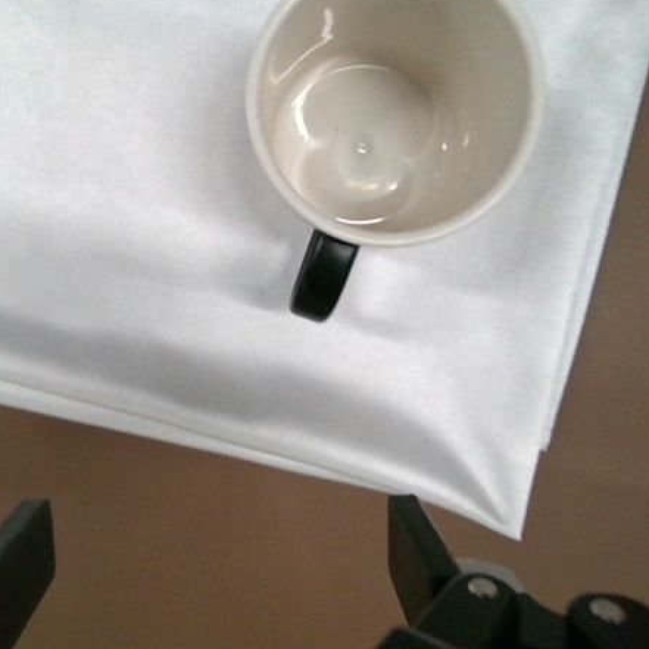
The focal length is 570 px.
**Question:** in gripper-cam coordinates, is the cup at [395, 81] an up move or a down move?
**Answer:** up

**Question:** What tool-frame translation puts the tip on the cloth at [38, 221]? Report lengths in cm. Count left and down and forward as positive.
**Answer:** (9.3, -8.3, 11.7)

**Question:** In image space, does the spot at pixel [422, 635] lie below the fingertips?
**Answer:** yes

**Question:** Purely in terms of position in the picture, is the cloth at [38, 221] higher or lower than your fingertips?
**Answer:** higher

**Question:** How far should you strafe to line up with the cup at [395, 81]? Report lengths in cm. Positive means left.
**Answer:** -7.4

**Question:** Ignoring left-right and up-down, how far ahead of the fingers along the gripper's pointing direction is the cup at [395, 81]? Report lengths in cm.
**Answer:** 11.2

